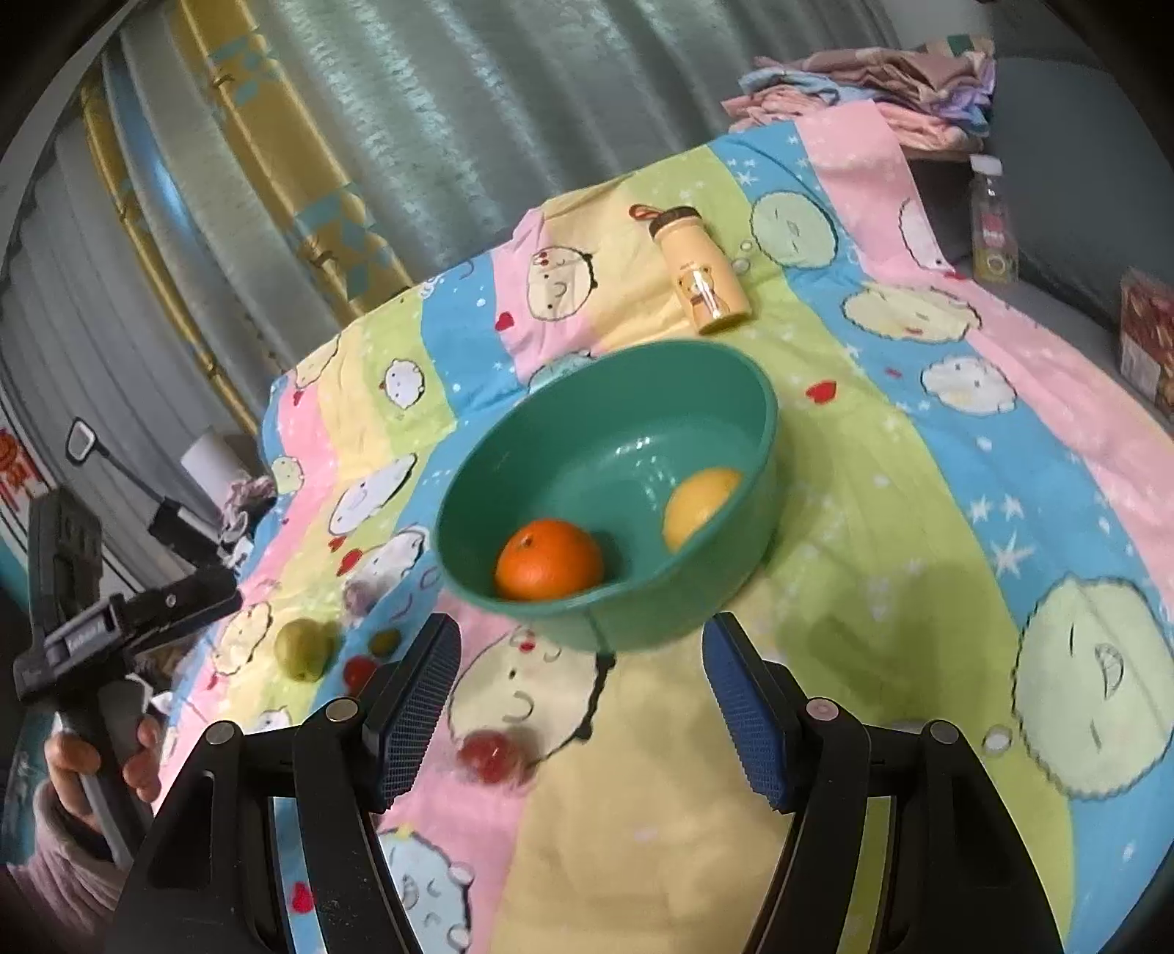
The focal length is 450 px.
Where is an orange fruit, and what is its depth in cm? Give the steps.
Position in the image: (552, 558)
Endpoints: (496, 565), (600, 553)
Size in the image = sqrt((600 - 496)**2 + (565 - 553)**2) = 105 px
True size ~ 6.0 cm
Depth = focal length * true size / size in the image = 450 * 6.0 / 105 = 25.7 cm
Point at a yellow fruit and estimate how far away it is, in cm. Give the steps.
Position in the image: (698, 498)
Endpoints: (662, 533), (728, 468)
Size in the image = sqrt((728 - 662)**2 + (533 - 468)**2) = 93 px
True size ~ 4.6 cm
Depth = focal length * true size / size in the image = 450 * 4.6 / 93 = 22.3 cm
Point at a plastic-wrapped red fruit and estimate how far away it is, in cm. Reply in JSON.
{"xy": [491, 756], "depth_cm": 18.6}
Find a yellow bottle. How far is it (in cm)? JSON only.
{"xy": [706, 286], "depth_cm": 40.9}
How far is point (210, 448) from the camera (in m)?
1.012
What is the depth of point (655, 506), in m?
0.299
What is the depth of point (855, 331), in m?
0.346
